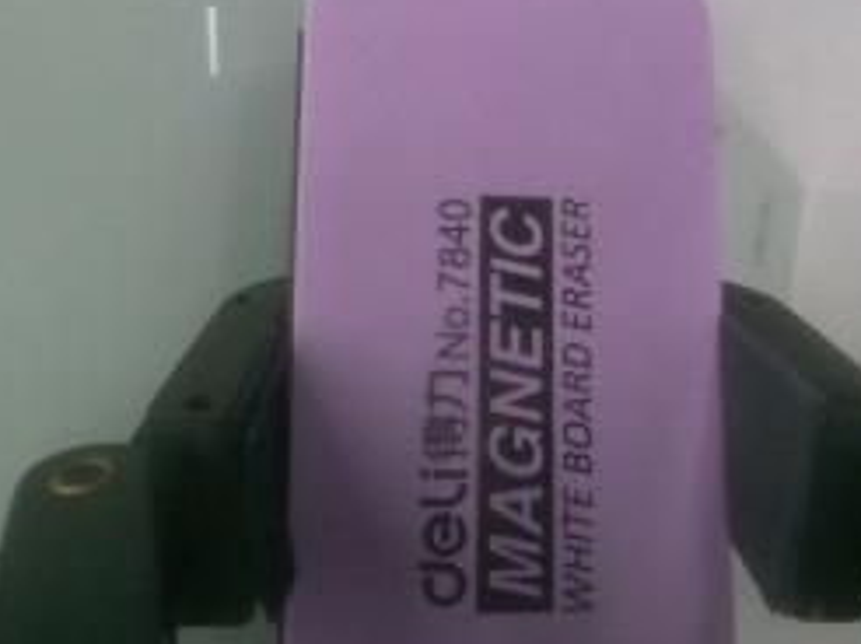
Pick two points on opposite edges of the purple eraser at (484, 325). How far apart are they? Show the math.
Physical span ≈ 4.5 cm
Endpoints: (295, 325), (715, 325)
Apparent span = 715 - 295 = 420 px
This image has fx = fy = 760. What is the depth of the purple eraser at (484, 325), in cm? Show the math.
Depth = focal length · physical span / apparent span = 760 · 4.5 / 420 = 8.1 cm
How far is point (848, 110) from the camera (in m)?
0.210
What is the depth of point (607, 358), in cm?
8.0
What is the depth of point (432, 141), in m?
0.082
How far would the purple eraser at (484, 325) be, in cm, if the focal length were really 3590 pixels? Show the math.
Depth = focal length · physical span / apparent span = 3590 · 4.5 / 420 = 38.5 cm
